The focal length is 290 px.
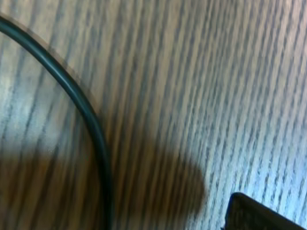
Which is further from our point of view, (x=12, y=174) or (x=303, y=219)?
(x=303, y=219)

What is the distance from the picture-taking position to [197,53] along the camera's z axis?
110 millimetres

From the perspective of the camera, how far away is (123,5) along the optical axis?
0.341ft

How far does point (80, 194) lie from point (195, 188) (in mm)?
43

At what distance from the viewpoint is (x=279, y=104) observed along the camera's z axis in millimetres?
117

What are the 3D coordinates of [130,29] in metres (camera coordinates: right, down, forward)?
(-0.009, -0.032, 0.105)

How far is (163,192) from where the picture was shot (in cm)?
11.2

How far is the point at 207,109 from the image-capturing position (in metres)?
0.113

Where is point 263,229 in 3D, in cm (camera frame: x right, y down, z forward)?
(2.9, 3.0, 8.4)

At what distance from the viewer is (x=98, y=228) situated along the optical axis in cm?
10.8

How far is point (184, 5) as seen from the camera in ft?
0.354

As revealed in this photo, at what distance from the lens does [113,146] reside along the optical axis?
0.353 feet

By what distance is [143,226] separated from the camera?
112 millimetres

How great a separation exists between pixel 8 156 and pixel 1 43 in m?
0.043

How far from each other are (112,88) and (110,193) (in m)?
0.039

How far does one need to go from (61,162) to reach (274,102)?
83 millimetres

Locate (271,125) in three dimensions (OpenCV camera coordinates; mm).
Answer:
(44, 4, 118)

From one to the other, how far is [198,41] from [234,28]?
0.047 feet

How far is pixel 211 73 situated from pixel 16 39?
72mm
